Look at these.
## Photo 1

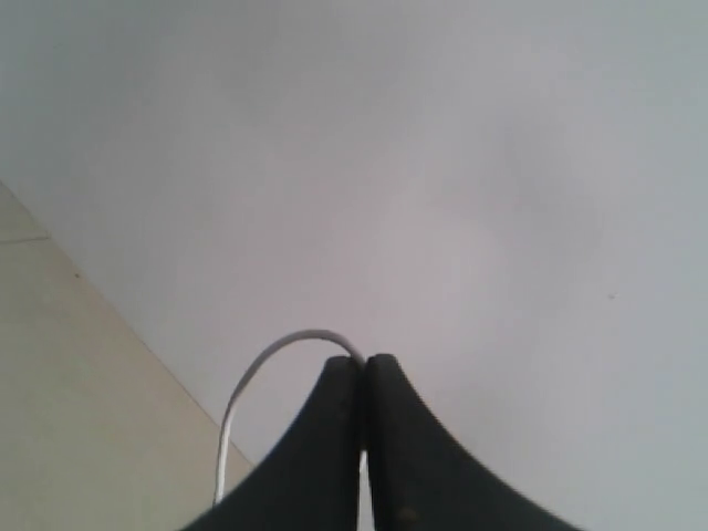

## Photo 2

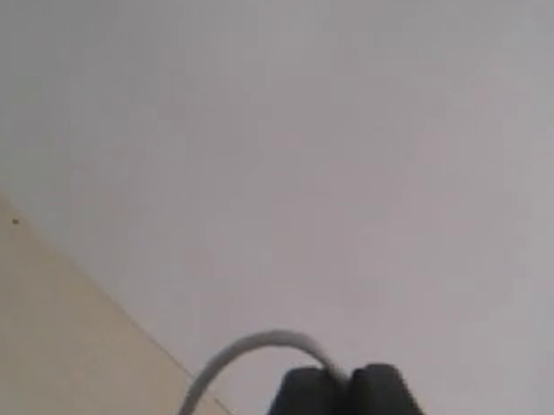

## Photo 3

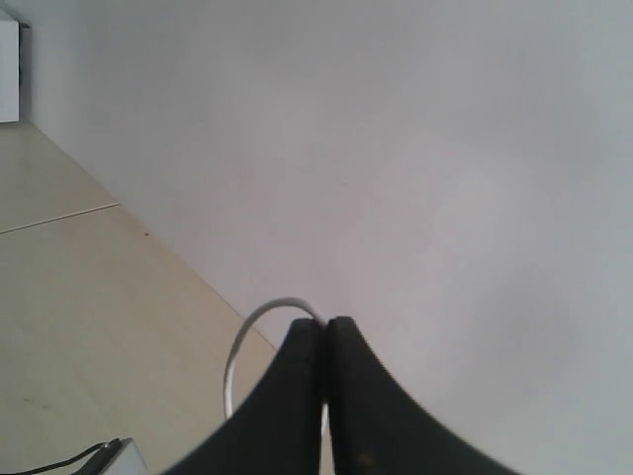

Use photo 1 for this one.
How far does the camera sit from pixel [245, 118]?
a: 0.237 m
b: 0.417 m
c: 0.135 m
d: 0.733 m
d
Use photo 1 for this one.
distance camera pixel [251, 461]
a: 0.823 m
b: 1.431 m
a
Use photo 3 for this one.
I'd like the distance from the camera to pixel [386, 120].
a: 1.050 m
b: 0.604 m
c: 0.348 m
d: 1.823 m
b
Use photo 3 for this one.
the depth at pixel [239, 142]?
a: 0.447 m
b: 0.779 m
b
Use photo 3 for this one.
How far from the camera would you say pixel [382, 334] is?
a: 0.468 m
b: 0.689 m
b
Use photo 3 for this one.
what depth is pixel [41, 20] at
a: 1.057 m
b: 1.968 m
a
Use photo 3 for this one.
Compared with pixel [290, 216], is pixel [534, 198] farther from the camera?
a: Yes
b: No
b
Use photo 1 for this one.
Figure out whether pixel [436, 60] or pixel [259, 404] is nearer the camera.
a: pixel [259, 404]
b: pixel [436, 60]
b
